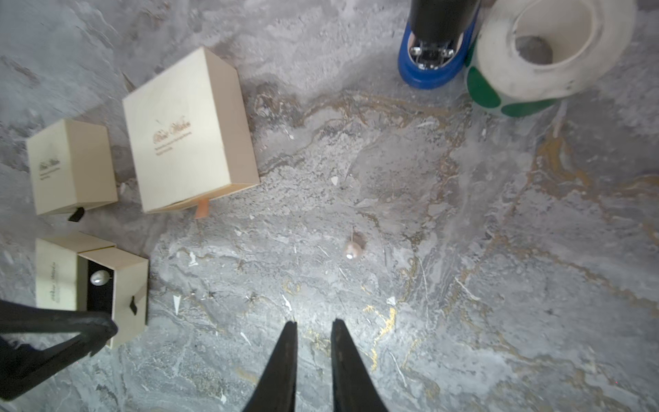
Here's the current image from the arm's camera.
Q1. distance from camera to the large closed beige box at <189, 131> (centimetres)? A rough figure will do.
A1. 17 cm

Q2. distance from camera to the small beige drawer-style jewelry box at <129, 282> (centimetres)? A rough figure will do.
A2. 23 cm

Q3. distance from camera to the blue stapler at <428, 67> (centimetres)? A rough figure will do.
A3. 14 cm

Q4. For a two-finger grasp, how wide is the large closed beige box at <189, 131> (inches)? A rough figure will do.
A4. 4 in

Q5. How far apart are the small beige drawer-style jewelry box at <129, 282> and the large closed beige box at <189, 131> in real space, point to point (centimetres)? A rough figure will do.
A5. 16 cm

